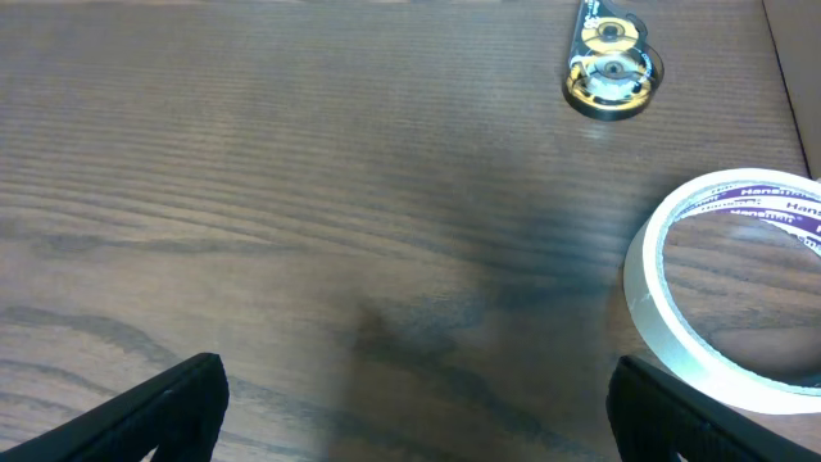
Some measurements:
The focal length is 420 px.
Please give the horizontal and the vertical move that line up the jaws with the white tape roll. Report lengths in mm.
Answer:
147 to the right, 11 up
find the forward offset of the black-and-yellow correction tape dispenser from the fingertips along the tool axis
Report lengths in mm. Digits only.
Answer:
159
How far across, left or right, is the black-and-yellow correction tape dispenser from the jaws (mm)?
Answer:
103 to the right
Find how much the black-and-yellow correction tape dispenser is above or below the end effector axis, per the wrist camera. Report lengths in mm.
Answer:
56 up
